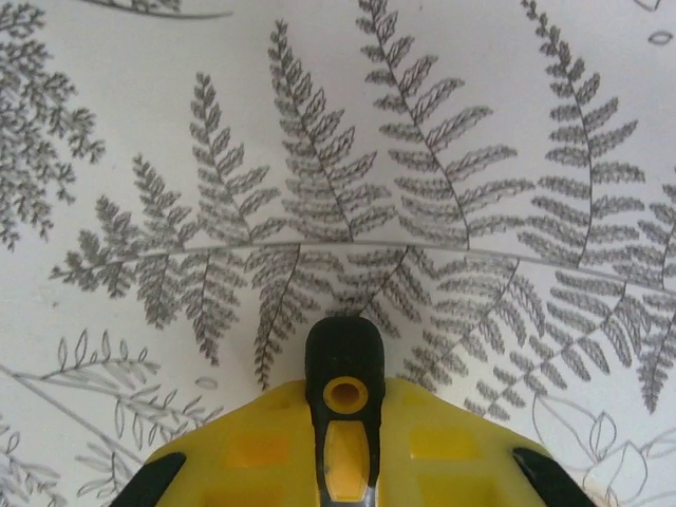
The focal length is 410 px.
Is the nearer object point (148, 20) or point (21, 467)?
point (148, 20)

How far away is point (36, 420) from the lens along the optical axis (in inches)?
3.85

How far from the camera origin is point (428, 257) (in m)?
0.089

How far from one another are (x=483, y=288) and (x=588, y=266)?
0.93 inches

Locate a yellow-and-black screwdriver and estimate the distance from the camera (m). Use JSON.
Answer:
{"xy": [343, 392], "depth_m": 0.081}

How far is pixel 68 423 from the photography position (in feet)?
0.322

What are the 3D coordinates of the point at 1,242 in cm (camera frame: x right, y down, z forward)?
(-7.3, -0.3, 8.8)

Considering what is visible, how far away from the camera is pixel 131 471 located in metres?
0.101

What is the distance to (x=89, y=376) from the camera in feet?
0.312

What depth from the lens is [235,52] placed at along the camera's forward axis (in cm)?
7.9

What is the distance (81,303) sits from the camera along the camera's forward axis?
0.299 feet

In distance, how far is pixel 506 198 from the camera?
8.6 cm

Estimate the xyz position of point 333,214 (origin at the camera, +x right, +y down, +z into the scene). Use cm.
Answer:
(-0.2, -0.8, 8.7)

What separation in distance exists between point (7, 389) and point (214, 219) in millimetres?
66

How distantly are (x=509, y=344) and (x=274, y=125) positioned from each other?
71 mm

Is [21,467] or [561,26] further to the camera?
[21,467]

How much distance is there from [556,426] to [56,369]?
11.9cm
